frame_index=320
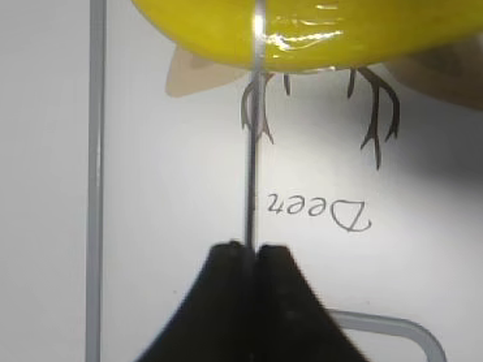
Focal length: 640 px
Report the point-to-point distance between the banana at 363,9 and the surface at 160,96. They're about 106 millimetres apart.
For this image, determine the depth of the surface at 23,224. Somewhere near 331 millimetres.
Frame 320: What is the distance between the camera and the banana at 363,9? The banana at 363,9 sits about 232 millimetres away.
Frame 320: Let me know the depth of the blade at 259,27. About 243 millimetres.
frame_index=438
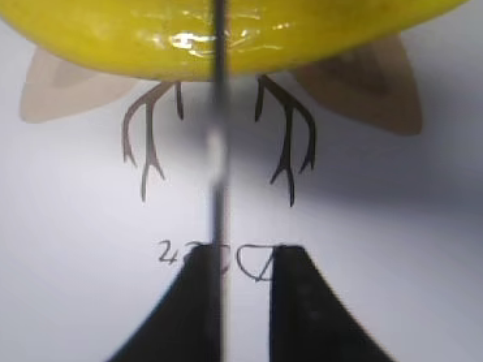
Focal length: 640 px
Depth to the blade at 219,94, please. Approximately 223 millimetres.
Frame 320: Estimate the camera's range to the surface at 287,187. It's roughly 288 millimetres from the lens.
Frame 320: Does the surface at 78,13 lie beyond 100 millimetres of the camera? yes
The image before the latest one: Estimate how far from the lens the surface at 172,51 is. Depth: 289 millimetres.
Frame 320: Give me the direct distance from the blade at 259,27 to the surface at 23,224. Roughly 169 millimetres in a straight line.
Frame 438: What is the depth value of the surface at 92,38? About 186 millimetres from the camera.
